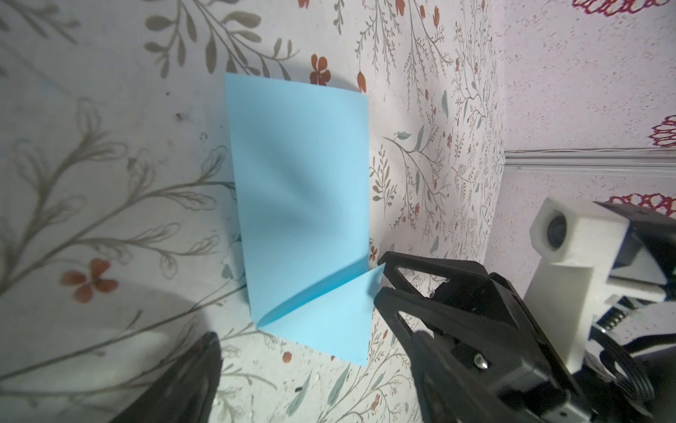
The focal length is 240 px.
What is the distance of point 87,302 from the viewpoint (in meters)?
0.071

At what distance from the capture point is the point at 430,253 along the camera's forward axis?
0.302m

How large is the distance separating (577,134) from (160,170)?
860 mm

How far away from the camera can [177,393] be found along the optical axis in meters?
0.066

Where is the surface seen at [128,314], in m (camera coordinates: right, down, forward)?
(-0.063, 0.033, 0.079)

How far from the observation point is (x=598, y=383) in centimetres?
14.7

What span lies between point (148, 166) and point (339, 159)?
0.305 ft

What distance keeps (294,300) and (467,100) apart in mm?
348

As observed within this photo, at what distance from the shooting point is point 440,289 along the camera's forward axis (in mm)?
197

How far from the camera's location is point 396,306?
153 millimetres

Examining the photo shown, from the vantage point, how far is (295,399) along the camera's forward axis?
0.147 metres

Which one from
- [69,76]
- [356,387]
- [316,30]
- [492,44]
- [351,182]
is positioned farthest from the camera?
[492,44]

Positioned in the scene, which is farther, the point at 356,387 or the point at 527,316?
the point at 356,387

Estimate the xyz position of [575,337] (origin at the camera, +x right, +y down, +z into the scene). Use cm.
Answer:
(14.9, 6.9, 13.7)

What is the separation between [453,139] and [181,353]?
344 millimetres

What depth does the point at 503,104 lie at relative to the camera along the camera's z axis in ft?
1.766

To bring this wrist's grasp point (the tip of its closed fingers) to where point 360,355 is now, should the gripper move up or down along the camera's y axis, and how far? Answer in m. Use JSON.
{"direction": "down", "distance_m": 0.059}

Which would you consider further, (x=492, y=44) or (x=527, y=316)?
(x=492, y=44)

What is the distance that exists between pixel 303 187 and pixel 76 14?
0.091 metres

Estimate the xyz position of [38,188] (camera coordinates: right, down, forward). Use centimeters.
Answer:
(-7.2, -0.5, 6.1)

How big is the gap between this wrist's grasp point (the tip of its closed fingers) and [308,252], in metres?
0.048

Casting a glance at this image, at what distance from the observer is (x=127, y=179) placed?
0.243 ft

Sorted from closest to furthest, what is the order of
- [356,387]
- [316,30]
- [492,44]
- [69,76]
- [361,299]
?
[69,76] < [316,30] < [361,299] < [356,387] < [492,44]

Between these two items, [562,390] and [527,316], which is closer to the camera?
[562,390]

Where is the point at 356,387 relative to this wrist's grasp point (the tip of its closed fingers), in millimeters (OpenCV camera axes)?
(34, 93, 109)

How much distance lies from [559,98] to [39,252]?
2.549ft

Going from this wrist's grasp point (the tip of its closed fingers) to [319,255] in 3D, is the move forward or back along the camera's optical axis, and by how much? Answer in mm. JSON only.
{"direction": "forward", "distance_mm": 45}
